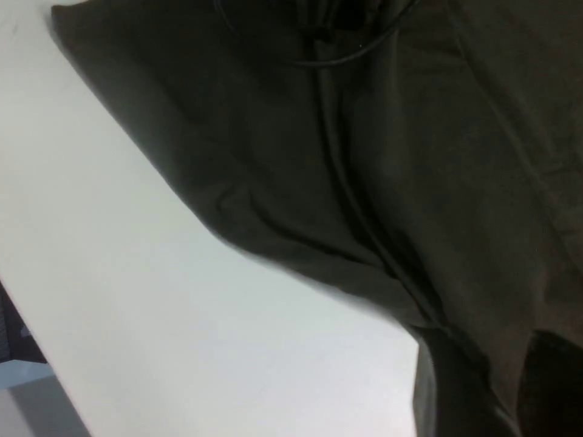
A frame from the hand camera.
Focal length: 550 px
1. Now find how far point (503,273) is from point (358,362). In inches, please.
About 4.4in.
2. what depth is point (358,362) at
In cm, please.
About 35.1cm.
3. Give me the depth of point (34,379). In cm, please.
About 69.8cm.
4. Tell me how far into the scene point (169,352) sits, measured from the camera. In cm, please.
About 34.9cm.
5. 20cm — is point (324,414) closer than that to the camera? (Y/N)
N.
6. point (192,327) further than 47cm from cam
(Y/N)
N.
